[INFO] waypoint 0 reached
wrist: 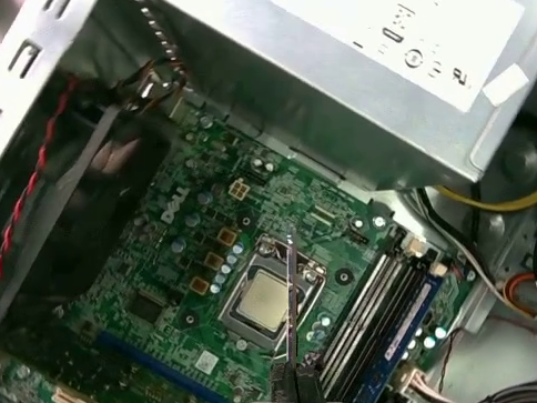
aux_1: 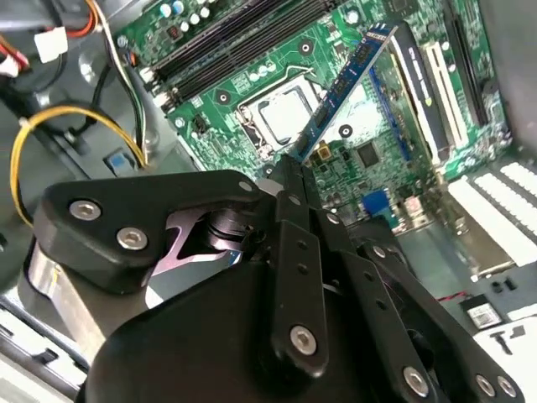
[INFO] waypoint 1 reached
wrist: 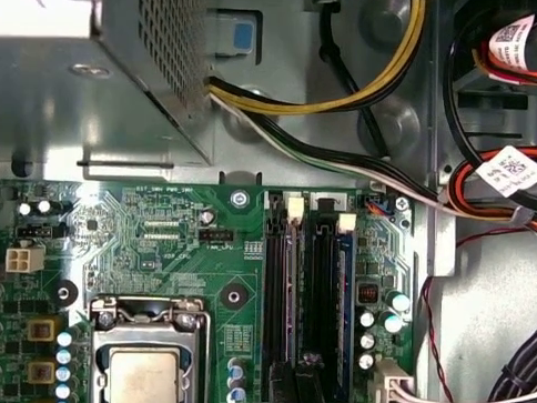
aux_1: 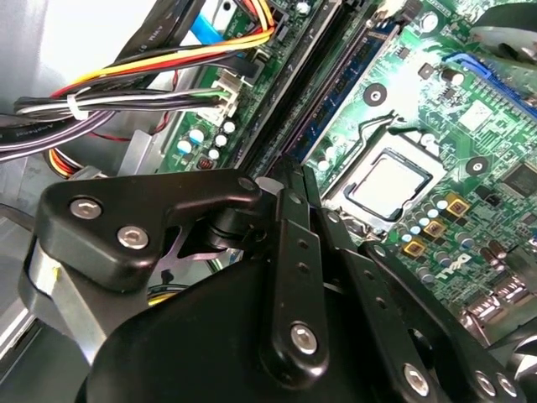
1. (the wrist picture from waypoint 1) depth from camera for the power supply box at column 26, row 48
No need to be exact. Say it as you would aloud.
Six centimetres.
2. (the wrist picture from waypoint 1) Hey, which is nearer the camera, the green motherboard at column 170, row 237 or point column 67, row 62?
Point column 67, row 62.
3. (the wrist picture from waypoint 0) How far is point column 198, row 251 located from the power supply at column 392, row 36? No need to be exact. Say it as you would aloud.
Nineteen centimetres.
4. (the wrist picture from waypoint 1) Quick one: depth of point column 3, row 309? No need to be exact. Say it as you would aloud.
Nineteen centimetres.
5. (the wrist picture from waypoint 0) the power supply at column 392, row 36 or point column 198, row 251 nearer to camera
The power supply at column 392, row 36.
